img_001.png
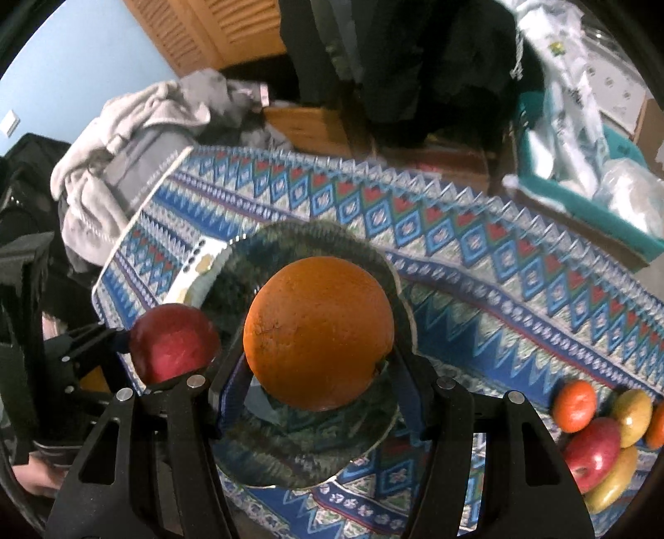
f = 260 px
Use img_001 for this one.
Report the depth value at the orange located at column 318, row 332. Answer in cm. 8.1 cm
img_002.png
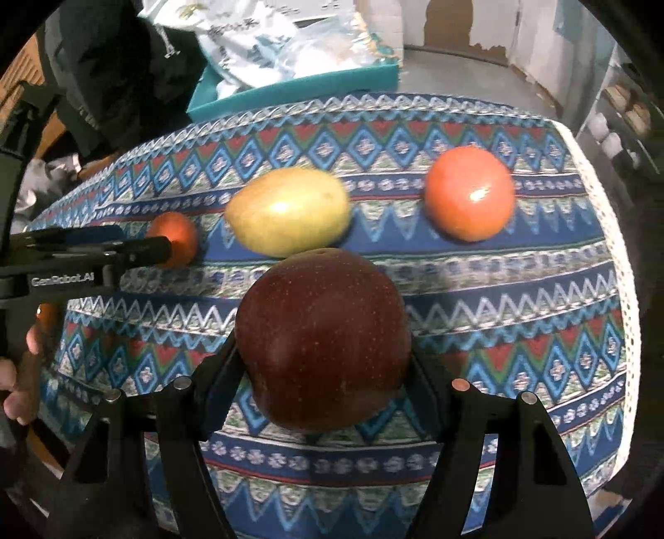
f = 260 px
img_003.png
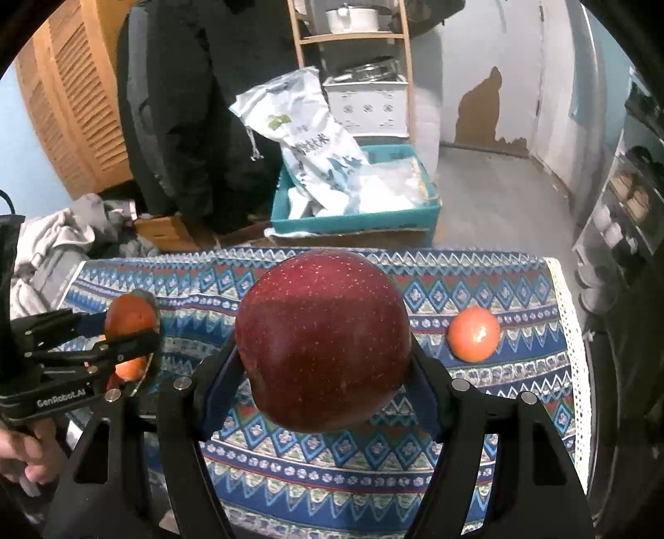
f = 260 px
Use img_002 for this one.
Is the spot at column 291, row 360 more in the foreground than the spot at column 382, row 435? yep
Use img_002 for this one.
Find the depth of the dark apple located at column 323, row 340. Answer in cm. 7.6 cm
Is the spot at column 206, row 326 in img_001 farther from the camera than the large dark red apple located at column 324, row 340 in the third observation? yep
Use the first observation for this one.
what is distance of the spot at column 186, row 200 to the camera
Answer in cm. 39.6 cm
